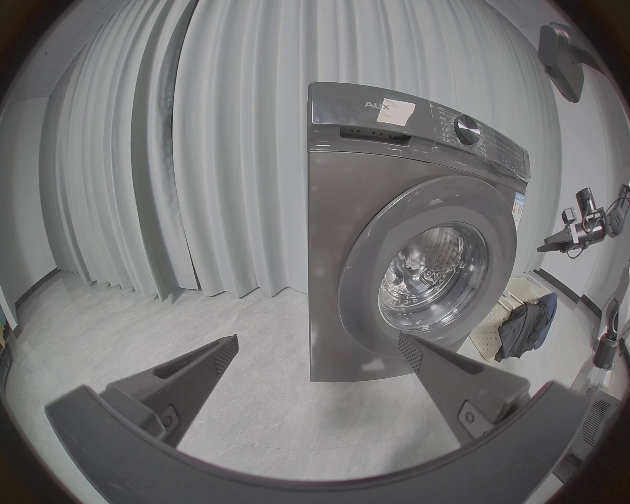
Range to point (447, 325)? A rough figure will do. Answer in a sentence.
The z-distance from the camera to point (447, 325) is 37 cm.
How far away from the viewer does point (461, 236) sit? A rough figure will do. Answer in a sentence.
Relative to the camera, point (461, 236) sits at a depth of 34 cm.
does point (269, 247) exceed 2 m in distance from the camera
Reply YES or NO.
NO
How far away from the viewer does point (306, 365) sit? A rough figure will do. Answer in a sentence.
In this image, the depth of point (306, 365) is roughly 61 cm.
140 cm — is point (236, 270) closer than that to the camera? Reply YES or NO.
YES
